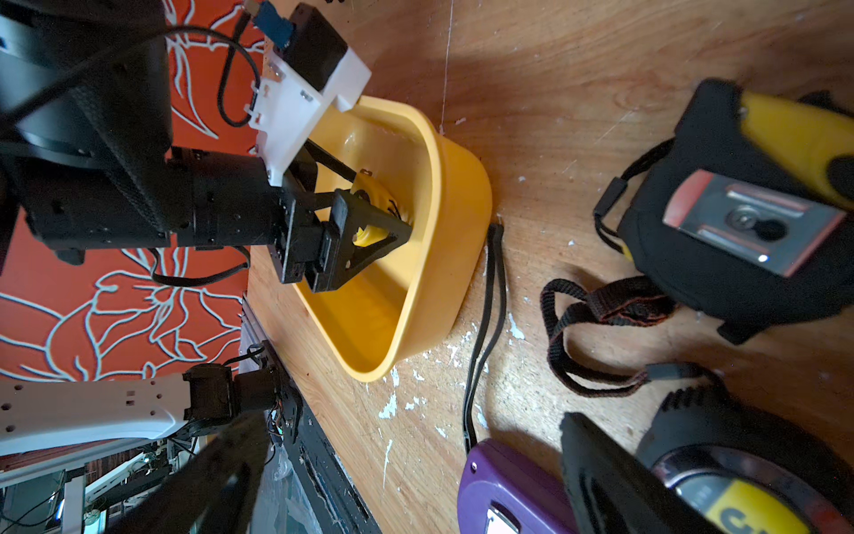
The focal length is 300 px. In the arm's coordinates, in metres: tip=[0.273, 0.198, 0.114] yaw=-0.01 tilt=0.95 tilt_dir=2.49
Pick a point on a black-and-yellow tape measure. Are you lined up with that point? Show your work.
Black-and-yellow tape measure: pixel (740, 222)
Going straight down, the gripper lands at: (560, 366)
Gap right in the picture ~ 0.069 m
Gap up in the picture ~ 0.063 m
Picture right, in the arm's axes = (cos(yaw), sin(yaw)) = (cos(-0.01), sin(-0.01)) = (1.000, -0.010)
Picture up, in the arm's axes = (-sin(yaw), cos(yaw)) = (0.010, 1.000)
Move = gap right * picture right + gap up * picture up = 0.069 * (1.000, -0.010) + 0.063 * (0.010, 1.000) = (0.070, 0.062) m
New position = tip + move = (0.273, 0.198) + (0.070, 0.062) = (0.343, 0.260) m
Length of the move = sqrt(0.070**2 + 0.062**2) = 0.094 m
Lined up (within 0.02 m)? 0.094 >= 0.02, so no
